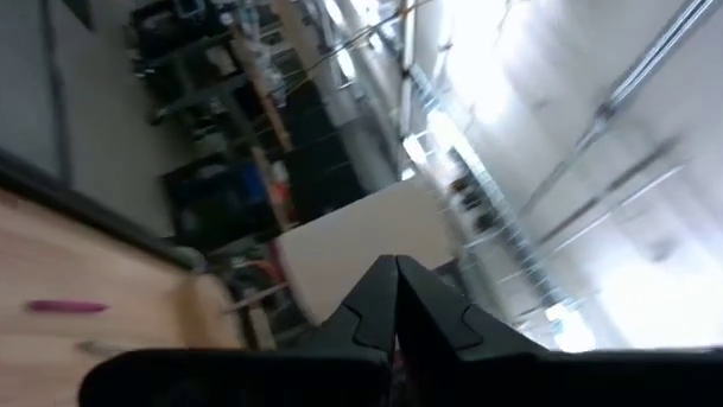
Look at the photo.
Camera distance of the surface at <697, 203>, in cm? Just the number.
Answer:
225.6
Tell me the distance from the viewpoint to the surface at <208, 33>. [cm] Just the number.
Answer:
360.7
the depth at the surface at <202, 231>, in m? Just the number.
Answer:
2.982
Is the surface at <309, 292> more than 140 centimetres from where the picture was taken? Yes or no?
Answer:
No.
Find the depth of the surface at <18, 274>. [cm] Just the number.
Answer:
31.7
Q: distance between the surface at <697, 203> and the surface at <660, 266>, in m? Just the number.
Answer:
0.605
